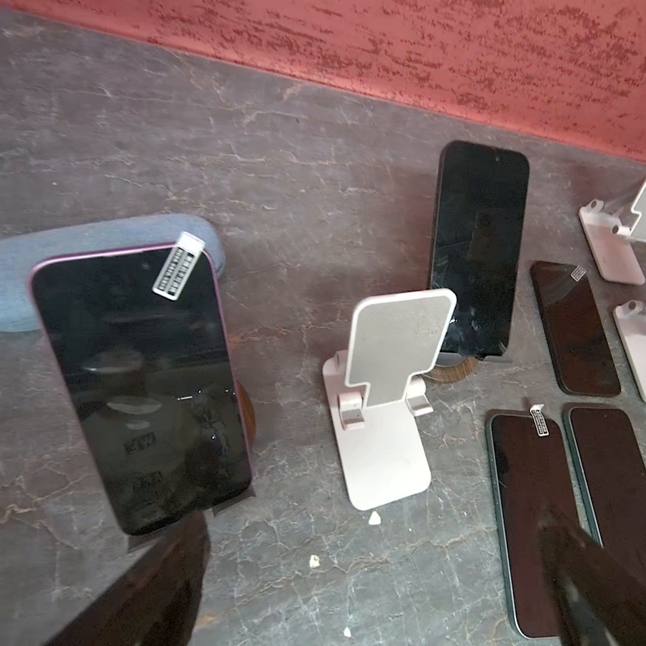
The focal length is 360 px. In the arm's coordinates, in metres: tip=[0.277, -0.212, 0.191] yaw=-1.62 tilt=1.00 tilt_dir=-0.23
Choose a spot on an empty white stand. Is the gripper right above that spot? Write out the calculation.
Empty white stand: pixel (386, 392)
Going straight down, the gripper lands at: (299, 538)
Offset right in the picture ≈ 0.047 m
Offset up in the picture ≈ 0.082 m
Picture right, in the arm's axes = (cos(yaw), sin(yaw)) = (cos(-1.62), sin(-1.62)) = (-0.049, -0.999)
Picture up, in the arm's axes = (-sin(yaw), cos(yaw)) = (0.999, -0.049)
Move = offset right × picture right + offset up × picture up = 0.047 × (-0.049, -0.999) + 0.082 × (0.999, -0.049) = (0.080, -0.051) m
Goal = tip + move = (0.277, -0.212) + (0.080, -0.051) = (0.357, -0.263) m
Length of the move = √(0.080² + (-0.051)²) = 0.095 m
Lined up (within 0.02 m)? 0.095 ≥ 0.02, so no
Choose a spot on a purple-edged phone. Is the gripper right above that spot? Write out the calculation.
Purple-edged phone: pixel (141, 385)
Going straight down, the gripper lands at: (299, 538)
Offset right in the picture ≈ -0.091 m
Offset up in the picture ≈ 0.061 m
Picture right, in the arm's axes = (cos(yaw), sin(yaw)) = (cos(-1.62), sin(-1.62)) = (-0.049, -0.999)
Picture up, in the arm's axes = (-sin(yaw), cos(yaw)) = (0.999, -0.049)
Move = offset right × picture right + offset up × picture up = -0.091 × (-0.049, -0.999) + 0.061 × (0.999, -0.049) = (0.065, 0.088) m
Goal = tip + move = (0.277, -0.212) + (0.065, 0.088) = (0.342, -0.124) m
Length of the move = √(0.065² + 0.088²) = 0.109 m
Lined up (within 0.02 m)? 0.109 ≥ 0.02, so no
